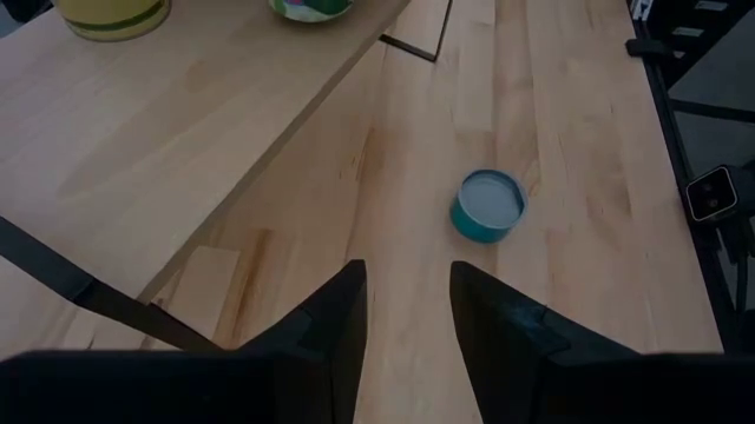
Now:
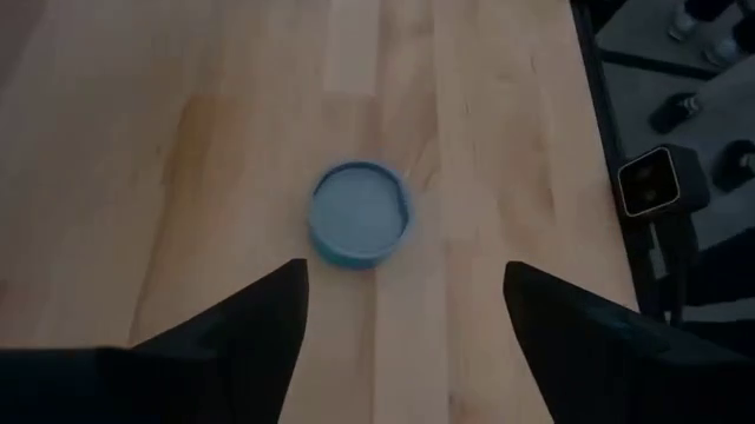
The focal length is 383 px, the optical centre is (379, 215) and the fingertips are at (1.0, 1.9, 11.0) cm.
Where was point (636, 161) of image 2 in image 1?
[700, 179]
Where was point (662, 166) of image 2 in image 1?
[721, 181]
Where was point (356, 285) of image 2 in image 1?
[483, 254]
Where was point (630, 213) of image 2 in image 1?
[697, 218]
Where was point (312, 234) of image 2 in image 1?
[455, 215]
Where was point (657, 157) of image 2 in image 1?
[717, 174]
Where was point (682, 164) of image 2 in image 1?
[738, 178]
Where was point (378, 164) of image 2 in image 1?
[501, 172]
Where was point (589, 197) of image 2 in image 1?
[663, 210]
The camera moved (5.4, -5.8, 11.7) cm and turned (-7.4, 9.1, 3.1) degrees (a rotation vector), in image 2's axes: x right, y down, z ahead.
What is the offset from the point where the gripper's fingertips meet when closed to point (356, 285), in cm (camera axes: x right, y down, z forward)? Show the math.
In image 1: (483, 254)
Lens distortion: small
With the camera's turn undone = (483, 254) rotated by (7.4, -9.1, -3.1) degrees = (420, 200)
Shift in y = 200 - 285 = -85 px
Pixels from centre = 200 - 215 = -15 px
Depth = (focal length * move down - pixels from centre * move ahead) / shift = (383 * (-5.8) - (-15) * 11.7) / (-85) = (-2221.4 - (-175.5)) / (-85) = -2045.9 / (-85) = 24.1 cm
Right of the camera = (x - centre x) * depth / focal length = (356 - 379) * 24.1 / 383 = -1.4 cm
Down from the camera = (y - centre y) * depth / focal length = (285 - 215) * 24.1 / 383 = 4.4 cm
Offset = (right, down, depth) - fingertips = (-1.4, 4.4, 24.1) - (1.0, 1.9, 11.0) = (-2.4, 2.5, 13.1) cm
Would the fingertips close on that exact spot? no
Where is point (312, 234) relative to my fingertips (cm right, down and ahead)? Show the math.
In image 1: (455, 215)
Lens distortion: small
With the camera's turn undone = (455, 215) rotated by (7.4, -9.1, -3.1) degrees = (392, 163)
Shift in x = 392 - 312 = 80 px
Pixels from centre = 392 - 379 = 13 px
Depth = (focal length * move right - pixels from centre * move ahead) / shift = (383 * 5.4 - 13 * 11.7) / 80 = (2068.2 - 152.1) / 80 = 1916.1 / 80 = 24.0 cm
Right of the camera = (x - centre x) * depth / focal length = (312 - 379) * 24.0 / 383 = -4.2 cm
Down from the camera = (y - centre y) * depth / focal length = (234 - 215) * 24.0 / 383 = 1.2 cm
Offset = (right, down, depth) - fingertips = (-4.2, 1.2, 24.0) - (1.0, 1.9, 11.0) = (-5.2, -0.7, 13.0) cm
Would the fingertips close on that exact spot? no
